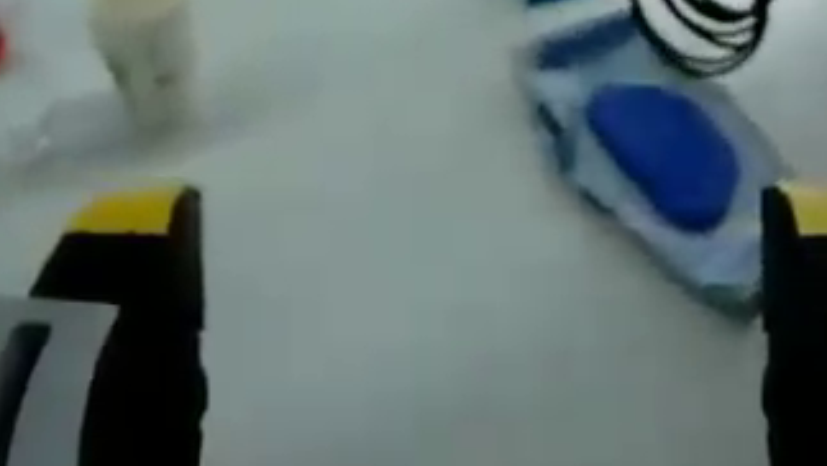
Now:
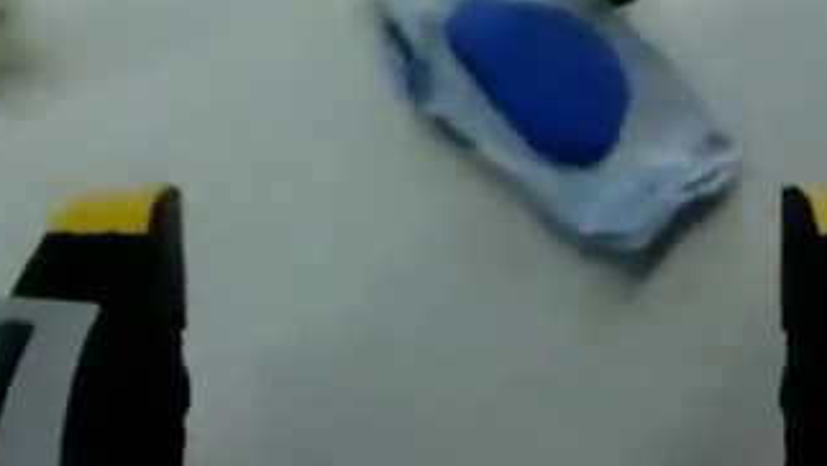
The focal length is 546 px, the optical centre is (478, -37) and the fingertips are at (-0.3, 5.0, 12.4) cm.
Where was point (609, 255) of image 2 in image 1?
[722, 307]
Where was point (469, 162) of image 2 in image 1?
[608, 228]
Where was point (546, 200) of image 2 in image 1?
[671, 260]
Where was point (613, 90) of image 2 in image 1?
[725, 165]
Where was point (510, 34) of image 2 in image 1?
[641, 116]
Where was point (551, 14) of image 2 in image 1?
[674, 98]
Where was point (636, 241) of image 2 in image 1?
[743, 294]
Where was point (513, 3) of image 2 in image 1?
[641, 89]
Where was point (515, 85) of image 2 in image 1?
[647, 161]
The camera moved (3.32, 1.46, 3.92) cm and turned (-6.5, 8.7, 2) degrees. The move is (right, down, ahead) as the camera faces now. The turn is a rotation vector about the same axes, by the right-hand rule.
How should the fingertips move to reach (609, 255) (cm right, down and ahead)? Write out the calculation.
Same point in image 1: (722, 307)
Lens distortion: too large to triangulate
Estimated depth ≈ 19.4 cm
Right of the camera ≈ 5.3 cm
Down from the camera ≈ 11.9 cm
From the fingertips = (right, down, depth) − fingertips = (5.3, 11.9, 19.4) − (-0.3, 5.0, 12.4) = (5.6, 6.9, 7.0) cm
Between the fingers? no
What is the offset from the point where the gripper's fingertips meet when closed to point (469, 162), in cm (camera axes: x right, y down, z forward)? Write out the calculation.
Same point in image 1: (608, 228)
Lens distortion: too large to triangulate
Estimated depth ≈ 22.4 cm
Right of the camera ≈ -0.4 cm
Down from the camera ≈ 8.6 cm
From the fingertips = (right, down, depth) − fingertips = (-0.4, 8.6, 22.4) − (-0.3, 5.0, 12.4) = (-0.1, 3.6, 10.0) cm
Between the fingers? no
